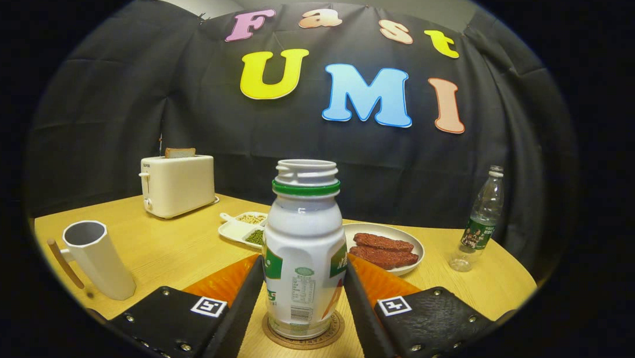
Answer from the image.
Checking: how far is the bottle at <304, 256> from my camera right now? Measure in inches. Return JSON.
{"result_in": 3.8}
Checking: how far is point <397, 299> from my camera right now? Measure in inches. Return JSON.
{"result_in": 2.7}
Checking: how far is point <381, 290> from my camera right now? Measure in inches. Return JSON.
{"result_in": 3.4}
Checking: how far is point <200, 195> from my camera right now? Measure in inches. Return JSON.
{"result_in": 19.5}
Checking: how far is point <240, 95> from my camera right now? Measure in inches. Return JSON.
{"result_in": 30.1}
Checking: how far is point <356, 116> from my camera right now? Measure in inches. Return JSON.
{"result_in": 26.4}
